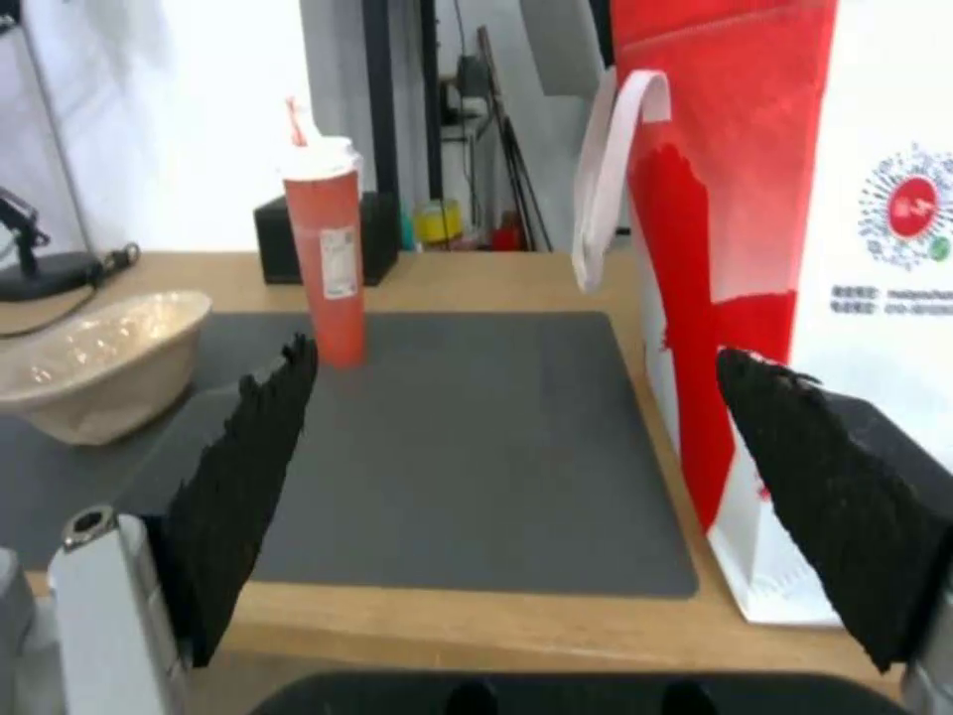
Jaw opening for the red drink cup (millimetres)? 67
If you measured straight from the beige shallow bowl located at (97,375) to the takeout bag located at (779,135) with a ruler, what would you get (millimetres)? 522
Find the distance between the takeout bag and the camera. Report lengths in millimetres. 249
